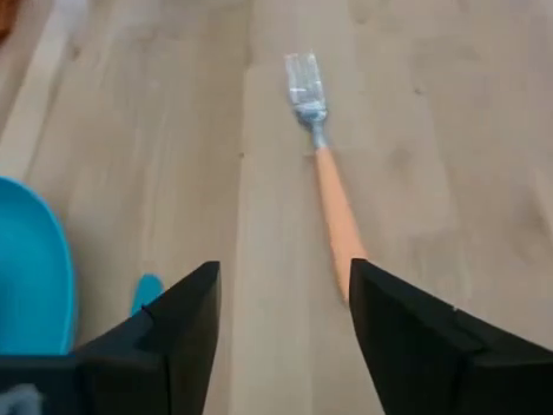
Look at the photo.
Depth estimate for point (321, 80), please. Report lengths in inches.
12 in.

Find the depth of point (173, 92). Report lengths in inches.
13 in.

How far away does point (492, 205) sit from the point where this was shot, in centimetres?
25 cm.

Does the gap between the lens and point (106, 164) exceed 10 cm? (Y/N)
Y.

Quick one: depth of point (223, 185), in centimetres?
28 cm.

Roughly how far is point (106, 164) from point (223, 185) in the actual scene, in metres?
0.11 m.

